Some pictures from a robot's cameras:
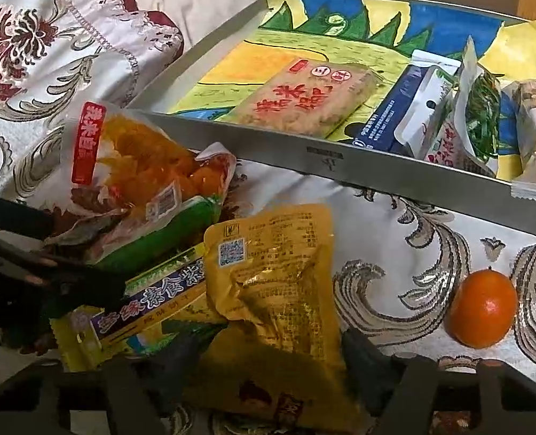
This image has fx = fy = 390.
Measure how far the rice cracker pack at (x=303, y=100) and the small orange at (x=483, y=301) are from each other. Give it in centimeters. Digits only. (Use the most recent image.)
19.1

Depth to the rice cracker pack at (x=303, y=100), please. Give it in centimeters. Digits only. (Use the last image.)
28.1

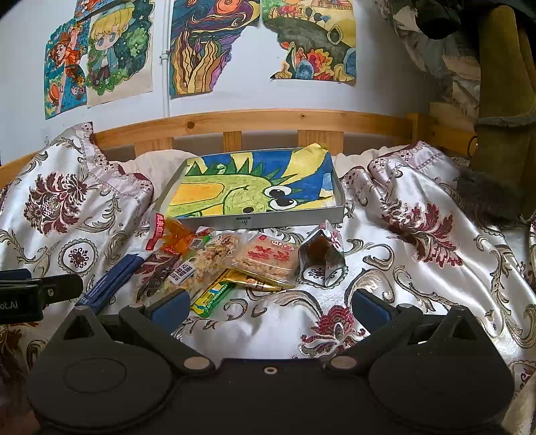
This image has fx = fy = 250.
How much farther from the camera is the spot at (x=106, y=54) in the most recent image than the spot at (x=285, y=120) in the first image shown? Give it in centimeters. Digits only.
24.3

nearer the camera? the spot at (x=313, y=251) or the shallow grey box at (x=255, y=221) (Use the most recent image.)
spot at (x=313, y=251)

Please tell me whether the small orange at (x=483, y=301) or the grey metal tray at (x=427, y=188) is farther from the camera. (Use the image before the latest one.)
grey metal tray

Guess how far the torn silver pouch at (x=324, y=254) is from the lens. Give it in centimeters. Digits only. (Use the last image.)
27.2

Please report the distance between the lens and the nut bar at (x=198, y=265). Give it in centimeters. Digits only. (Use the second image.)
28.8

